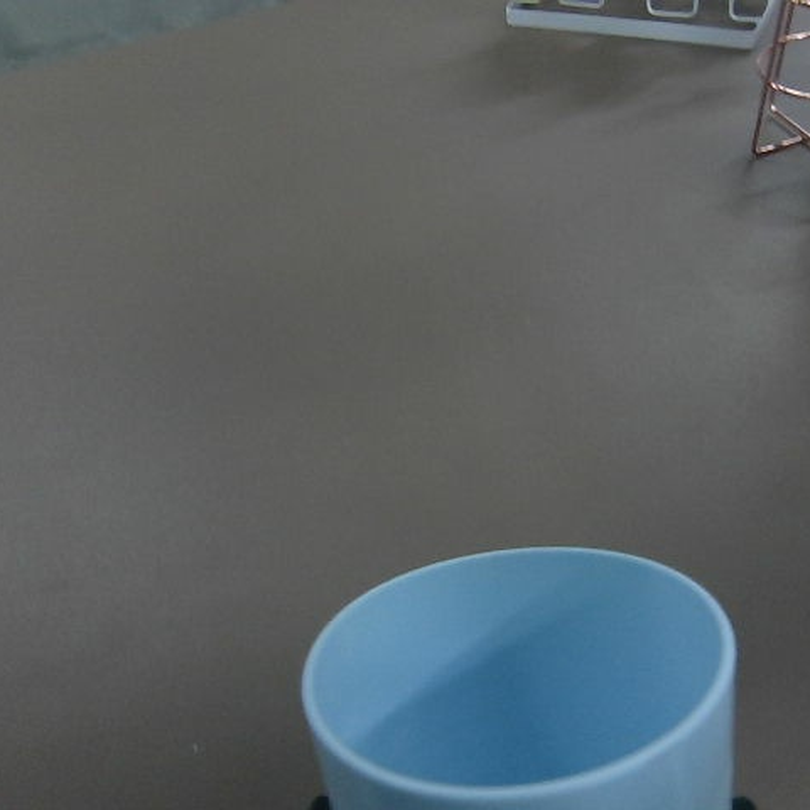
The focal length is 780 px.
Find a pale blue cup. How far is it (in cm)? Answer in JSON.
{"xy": [527, 679], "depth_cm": 20.7}
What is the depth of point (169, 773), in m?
0.339
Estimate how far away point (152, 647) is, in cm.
37.6
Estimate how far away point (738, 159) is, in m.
0.585
